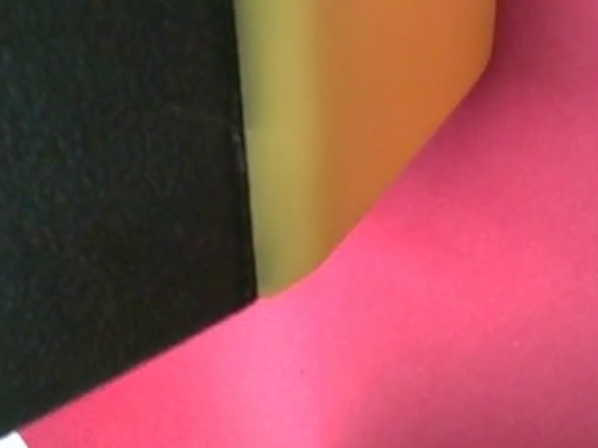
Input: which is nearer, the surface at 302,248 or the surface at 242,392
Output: the surface at 302,248
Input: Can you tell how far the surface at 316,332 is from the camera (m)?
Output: around 0.091 m
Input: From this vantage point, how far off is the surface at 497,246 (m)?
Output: around 0.078 m
